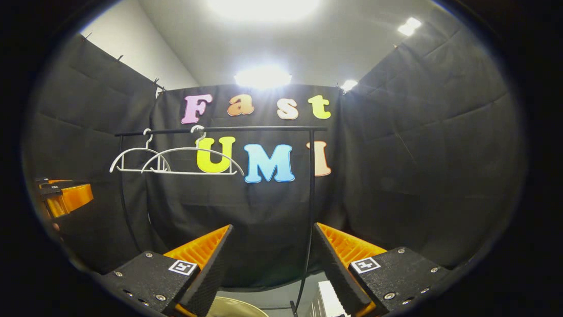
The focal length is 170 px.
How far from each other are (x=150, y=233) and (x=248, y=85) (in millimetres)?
1678

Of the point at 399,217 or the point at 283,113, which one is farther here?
the point at 283,113

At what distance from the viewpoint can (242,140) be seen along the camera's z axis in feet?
3.742

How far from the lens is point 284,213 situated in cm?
101.0

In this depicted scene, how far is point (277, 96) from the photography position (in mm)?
1309

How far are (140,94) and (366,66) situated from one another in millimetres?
3374

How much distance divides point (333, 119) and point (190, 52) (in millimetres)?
2457

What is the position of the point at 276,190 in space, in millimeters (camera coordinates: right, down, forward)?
(-33, 234, 1039)

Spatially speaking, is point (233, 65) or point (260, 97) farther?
point (233, 65)

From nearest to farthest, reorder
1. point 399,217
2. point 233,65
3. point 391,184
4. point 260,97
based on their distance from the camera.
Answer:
point 399,217 < point 391,184 < point 260,97 < point 233,65

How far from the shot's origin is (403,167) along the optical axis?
24.21 inches

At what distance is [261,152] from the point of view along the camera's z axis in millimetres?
1103

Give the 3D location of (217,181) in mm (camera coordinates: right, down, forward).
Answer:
(-424, 175, 1025)

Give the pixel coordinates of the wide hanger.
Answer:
(193, 161)

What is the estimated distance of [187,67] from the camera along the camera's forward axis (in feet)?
7.106

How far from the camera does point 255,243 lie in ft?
3.069

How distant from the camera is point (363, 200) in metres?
0.887

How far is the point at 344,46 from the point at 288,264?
3095 millimetres
